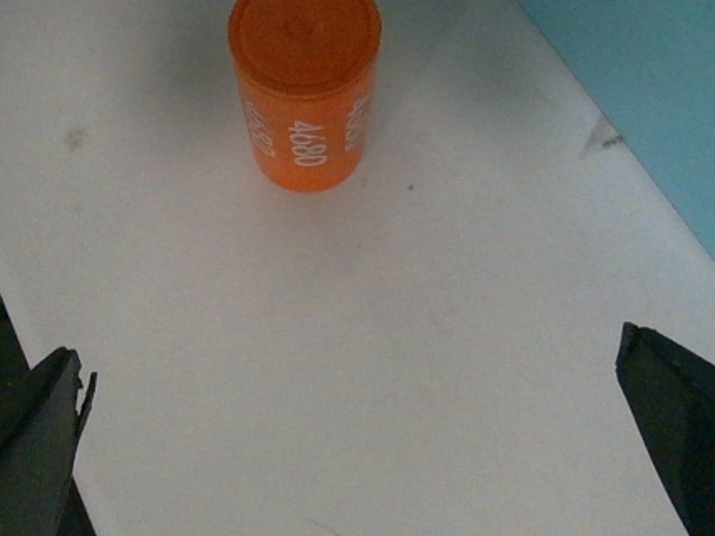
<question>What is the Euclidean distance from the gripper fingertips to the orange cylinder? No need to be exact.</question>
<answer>Approximately 0.12 m.</answer>
